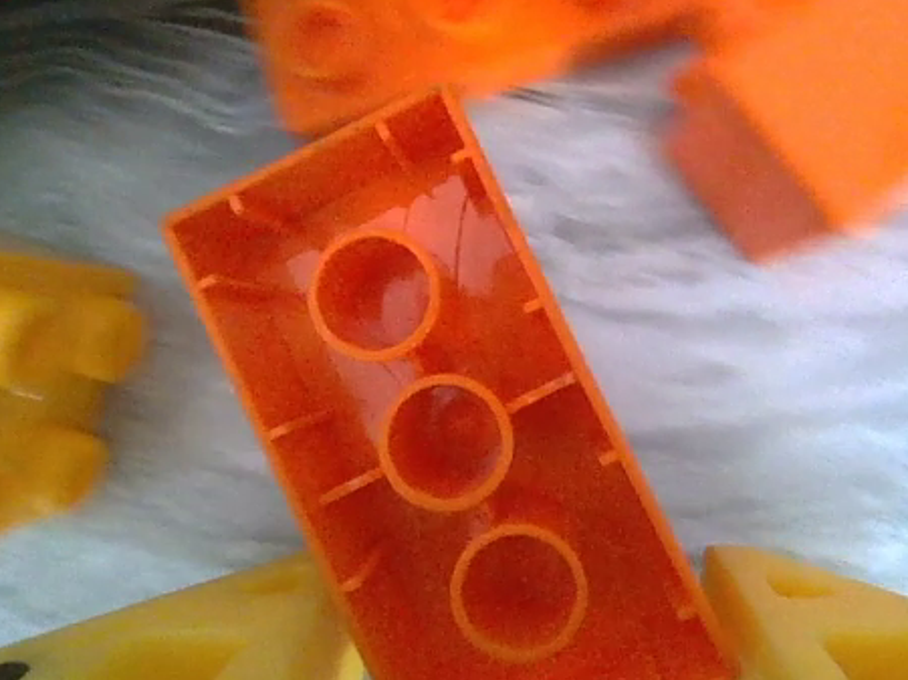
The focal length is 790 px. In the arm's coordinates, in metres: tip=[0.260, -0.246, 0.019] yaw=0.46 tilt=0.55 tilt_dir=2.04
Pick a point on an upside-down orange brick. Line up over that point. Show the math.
Upside-down orange brick: pixel (442, 455)
Spot straight below the gripper: (533, 591)
Gap right in the image ≈ -0.008 m
Gap up in the image ≈ 0.017 m
Image right, in the arm's axes = (cos(yaw), sin(yaw)) = (cos(0.46), sin(0.46)) = (0.896, 0.444)
Image up, in the arm's axes = (-sin(yaw), cos(yaw)) = (-0.444, 0.896)
Move = gap right × image right + gap up × image up = -0.008 × (0.896, 0.444) + 0.017 × (-0.444, 0.896) = (-0.015, 0.012) m
New position = tip + move = (0.260, -0.246) + (-0.015, 0.012) = (0.245, -0.234) m
Distance to move = √((-0.015)² + 0.012²) = 0.019 m
Already lined up (within 0.02 m)? 0.019 < 0.02, so yes
